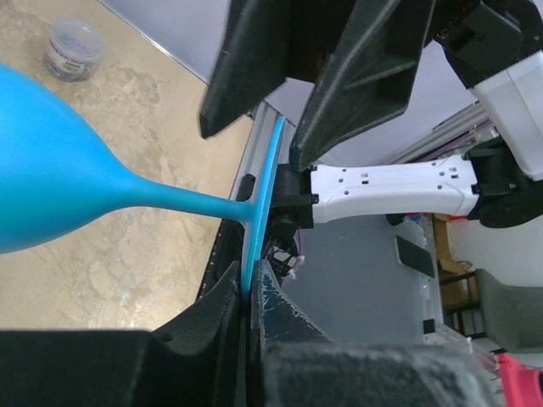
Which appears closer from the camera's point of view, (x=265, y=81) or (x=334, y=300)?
(x=265, y=81)

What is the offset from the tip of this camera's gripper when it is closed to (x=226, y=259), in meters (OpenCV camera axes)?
(-0.056, 0.053, 0.366)

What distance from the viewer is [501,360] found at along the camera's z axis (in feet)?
2.803

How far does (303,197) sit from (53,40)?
0.360 m

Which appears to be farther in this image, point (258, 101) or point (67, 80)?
point (67, 80)

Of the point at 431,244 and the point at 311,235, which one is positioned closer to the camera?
the point at 311,235

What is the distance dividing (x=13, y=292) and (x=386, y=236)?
69.3 cm

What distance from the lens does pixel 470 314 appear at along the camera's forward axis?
2048 millimetres

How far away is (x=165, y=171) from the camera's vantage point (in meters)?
0.522

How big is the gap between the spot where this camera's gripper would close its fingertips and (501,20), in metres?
0.220

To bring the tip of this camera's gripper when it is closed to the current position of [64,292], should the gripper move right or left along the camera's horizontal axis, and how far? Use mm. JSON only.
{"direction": "left", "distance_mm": 208}

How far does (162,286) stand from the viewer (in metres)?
0.448

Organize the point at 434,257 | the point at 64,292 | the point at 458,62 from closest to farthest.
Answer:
1. the point at 458,62
2. the point at 64,292
3. the point at 434,257

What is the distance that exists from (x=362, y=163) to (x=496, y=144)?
0.379 m

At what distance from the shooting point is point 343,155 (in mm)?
791

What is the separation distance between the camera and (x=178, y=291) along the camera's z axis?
460 mm

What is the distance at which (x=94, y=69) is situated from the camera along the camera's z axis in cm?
50.8

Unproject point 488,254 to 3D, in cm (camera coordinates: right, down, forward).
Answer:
(144.6, 34.2, 241.1)

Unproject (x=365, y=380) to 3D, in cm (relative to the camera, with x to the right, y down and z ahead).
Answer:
(0.8, 1.6, 3.2)

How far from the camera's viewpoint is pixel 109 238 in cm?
43.1

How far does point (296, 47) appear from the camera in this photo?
0.646 ft

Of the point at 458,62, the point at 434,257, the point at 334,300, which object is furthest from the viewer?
the point at 434,257

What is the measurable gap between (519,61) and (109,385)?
0.330m

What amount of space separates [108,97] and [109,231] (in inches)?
7.90

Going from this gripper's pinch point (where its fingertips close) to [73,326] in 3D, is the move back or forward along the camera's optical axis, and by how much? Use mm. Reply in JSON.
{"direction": "forward", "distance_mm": 222}

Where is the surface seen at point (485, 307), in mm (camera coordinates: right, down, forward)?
(1153, 559, 1940)

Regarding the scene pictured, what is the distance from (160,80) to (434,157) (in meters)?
0.522
